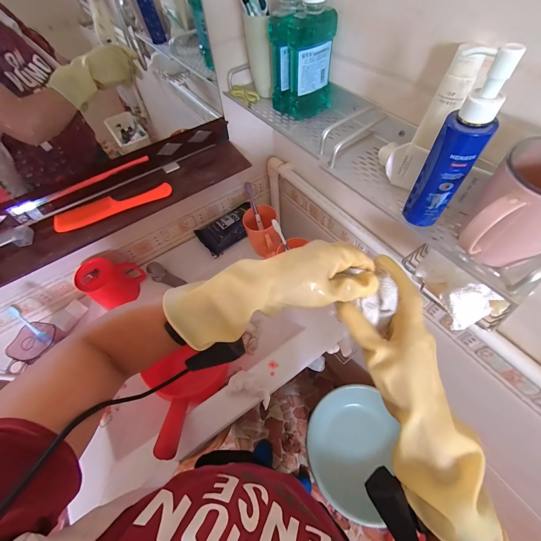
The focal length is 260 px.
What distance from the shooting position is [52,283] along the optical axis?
0.59 meters

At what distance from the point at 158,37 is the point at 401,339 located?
3.352 ft

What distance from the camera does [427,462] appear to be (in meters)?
0.24

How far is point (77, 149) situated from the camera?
2.928 feet

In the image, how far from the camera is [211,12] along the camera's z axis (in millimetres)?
435

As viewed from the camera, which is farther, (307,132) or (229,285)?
(307,132)

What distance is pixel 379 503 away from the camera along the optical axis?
252 mm

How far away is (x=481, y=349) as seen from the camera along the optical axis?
1.577ft

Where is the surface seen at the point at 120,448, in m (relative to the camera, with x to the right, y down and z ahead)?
(-0.288, 0.342, 0.500)

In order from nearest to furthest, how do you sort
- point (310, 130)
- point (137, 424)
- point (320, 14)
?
point (320, 14)
point (310, 130)
point (137, 424)

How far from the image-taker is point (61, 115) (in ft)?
2.18

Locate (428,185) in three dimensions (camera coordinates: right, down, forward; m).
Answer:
(0.170, -0.091, 0.280)

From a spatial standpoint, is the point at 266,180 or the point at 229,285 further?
the point at 266,180

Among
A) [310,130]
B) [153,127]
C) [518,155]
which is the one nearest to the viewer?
[518,155]

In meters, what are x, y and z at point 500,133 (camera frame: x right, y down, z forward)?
(0.251, -0.150, 0.284)

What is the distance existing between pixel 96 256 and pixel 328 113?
0.57m

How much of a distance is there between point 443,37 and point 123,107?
2.69 metres

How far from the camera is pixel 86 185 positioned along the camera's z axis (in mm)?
500

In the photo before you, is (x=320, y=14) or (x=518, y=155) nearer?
(x=518, y=155)

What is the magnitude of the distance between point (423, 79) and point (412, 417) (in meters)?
0.40

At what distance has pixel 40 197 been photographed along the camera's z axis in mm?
469

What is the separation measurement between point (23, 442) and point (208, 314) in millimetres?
156

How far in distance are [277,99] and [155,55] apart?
26.58 inches
